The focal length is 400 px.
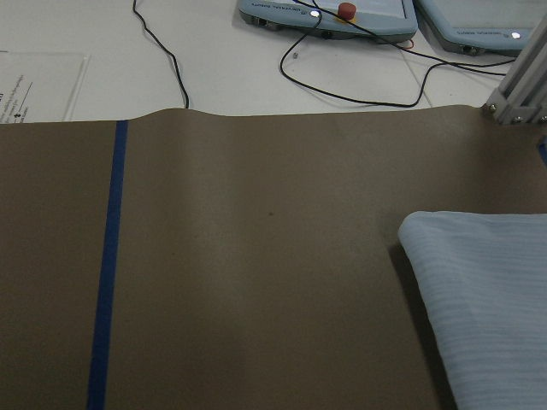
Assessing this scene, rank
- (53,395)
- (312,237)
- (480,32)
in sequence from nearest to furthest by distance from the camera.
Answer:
(53,395) → (312,237) → (480,32)

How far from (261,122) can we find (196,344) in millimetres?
212

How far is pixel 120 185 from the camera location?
319mm

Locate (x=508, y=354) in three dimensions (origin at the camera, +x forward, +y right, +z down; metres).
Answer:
(0.268, 0.159, 0.099)

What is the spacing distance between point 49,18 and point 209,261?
1.859 ft

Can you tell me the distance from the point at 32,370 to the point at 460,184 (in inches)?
13.84

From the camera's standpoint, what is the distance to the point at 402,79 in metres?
0.617

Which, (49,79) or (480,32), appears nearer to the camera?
(49,79)

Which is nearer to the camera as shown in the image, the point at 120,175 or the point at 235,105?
the point at 120,175

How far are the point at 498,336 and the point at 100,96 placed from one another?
51.8 centimetres

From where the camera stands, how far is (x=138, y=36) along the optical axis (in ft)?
2.020

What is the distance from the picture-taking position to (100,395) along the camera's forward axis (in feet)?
0.755

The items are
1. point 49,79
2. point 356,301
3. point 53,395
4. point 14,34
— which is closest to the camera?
point 53,395

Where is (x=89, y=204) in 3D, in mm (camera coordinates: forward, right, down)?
(306, -142, -2)

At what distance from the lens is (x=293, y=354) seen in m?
0.255

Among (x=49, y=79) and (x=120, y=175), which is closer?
(x=120, y=175)

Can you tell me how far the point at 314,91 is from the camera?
1.902 feet

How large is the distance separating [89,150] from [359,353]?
268mm

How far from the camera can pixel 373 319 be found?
27.3 centimetres

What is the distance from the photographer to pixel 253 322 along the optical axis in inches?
10.40

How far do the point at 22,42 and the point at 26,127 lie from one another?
329mm

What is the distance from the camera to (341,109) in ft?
1.848

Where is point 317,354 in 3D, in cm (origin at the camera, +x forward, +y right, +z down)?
(25.6, 2.8, 9.4)
